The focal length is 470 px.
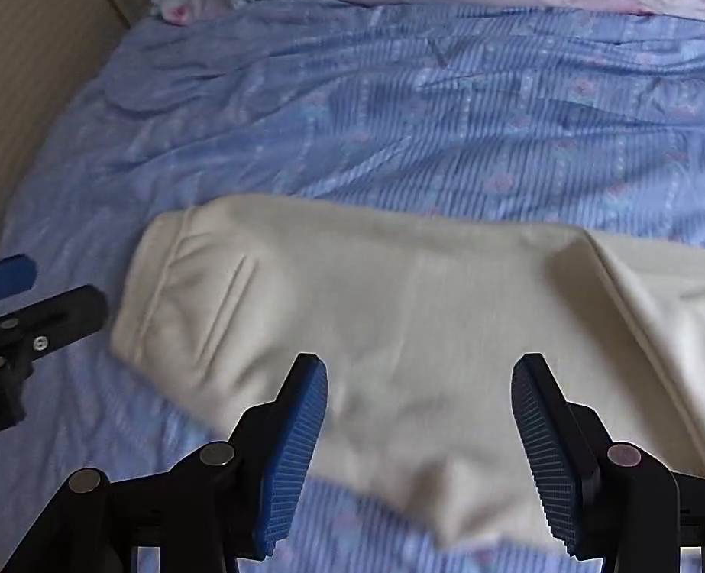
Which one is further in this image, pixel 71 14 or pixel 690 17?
pixel 71 14

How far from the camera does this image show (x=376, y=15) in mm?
515

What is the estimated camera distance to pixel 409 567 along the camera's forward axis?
30.3cm

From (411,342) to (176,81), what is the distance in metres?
0.506

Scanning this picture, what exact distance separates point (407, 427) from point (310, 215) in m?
0.191

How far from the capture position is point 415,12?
0.486 metres

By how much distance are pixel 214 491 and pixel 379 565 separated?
0.297 m

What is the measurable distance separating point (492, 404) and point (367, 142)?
281 mm

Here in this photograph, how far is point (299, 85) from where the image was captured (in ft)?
1.556

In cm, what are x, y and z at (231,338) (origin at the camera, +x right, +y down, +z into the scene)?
(-10.0, 4.3, 37.7)

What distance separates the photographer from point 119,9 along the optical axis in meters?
1.286

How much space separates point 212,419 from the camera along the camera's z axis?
0.361 m

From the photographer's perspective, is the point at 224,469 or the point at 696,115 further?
the point at 696,115

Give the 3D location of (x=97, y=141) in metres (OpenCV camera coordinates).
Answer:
(-0.388, -0.200, 0.602)

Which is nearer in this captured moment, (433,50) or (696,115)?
(696,115)

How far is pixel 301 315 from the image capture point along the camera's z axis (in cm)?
38.4

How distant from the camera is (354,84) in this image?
432 millimetres
